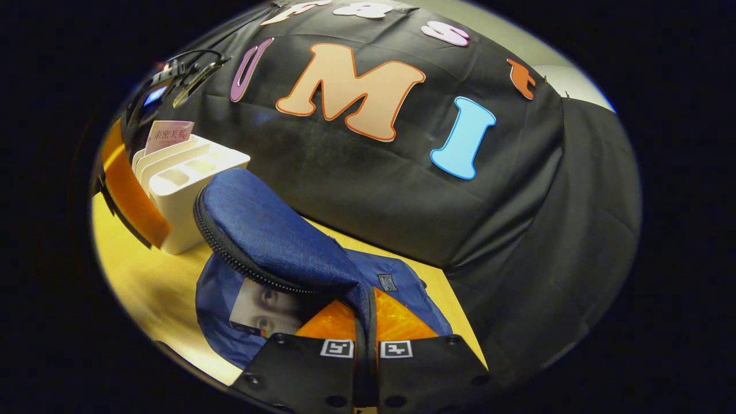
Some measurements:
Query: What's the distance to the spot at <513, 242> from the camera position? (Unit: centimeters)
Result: 56.3cm
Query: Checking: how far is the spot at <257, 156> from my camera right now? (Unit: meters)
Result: 0.494m
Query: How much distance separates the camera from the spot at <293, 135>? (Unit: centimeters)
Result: 46.5cm
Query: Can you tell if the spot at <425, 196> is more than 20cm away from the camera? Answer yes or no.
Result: Yes
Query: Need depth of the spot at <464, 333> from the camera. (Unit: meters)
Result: 0.292m
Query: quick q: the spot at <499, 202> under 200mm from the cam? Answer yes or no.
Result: No
